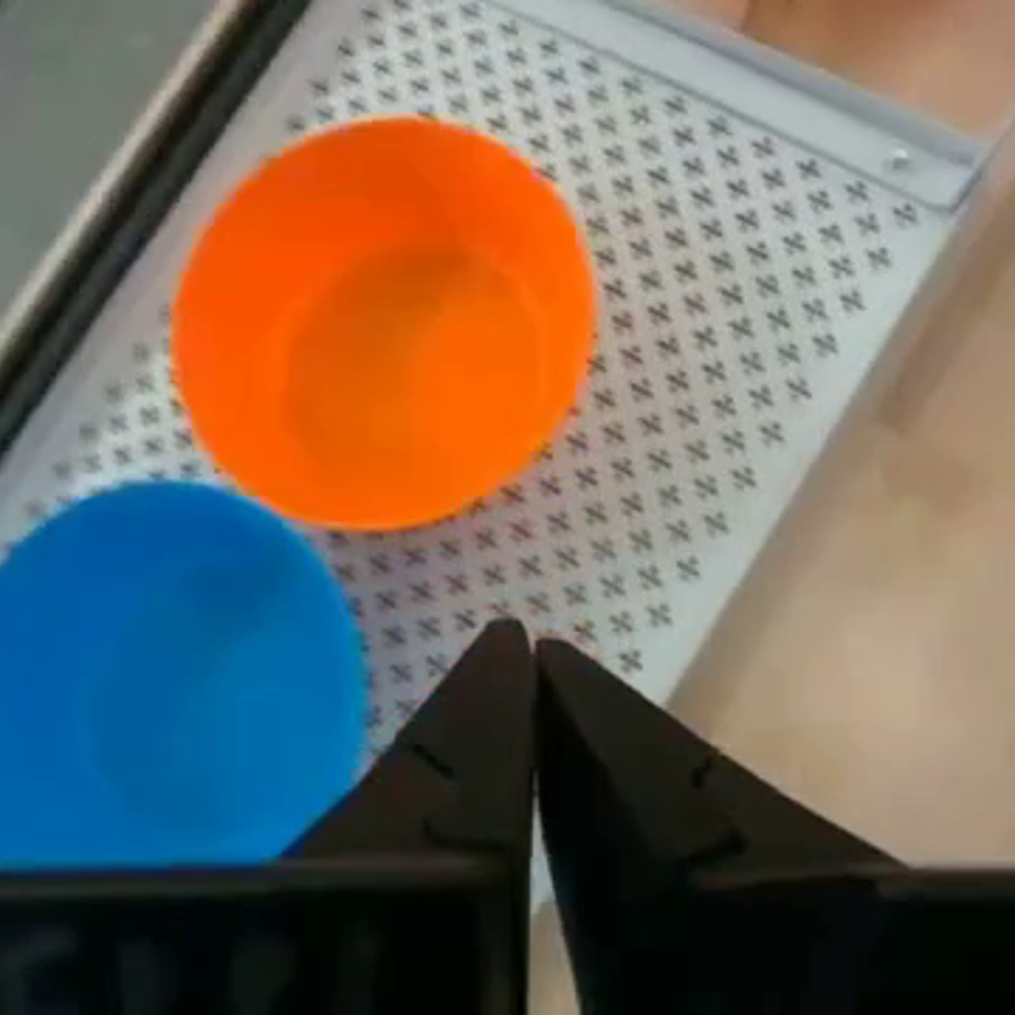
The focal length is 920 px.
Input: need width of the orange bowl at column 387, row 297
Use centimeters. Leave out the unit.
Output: 12.2
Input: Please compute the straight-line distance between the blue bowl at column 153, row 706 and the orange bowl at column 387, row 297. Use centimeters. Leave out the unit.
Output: 15.0
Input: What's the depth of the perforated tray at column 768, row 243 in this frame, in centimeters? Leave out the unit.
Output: 28.1
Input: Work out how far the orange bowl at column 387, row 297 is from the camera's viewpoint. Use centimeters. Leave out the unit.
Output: 29.5
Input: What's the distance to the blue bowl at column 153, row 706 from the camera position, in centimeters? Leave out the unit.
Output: 28.6
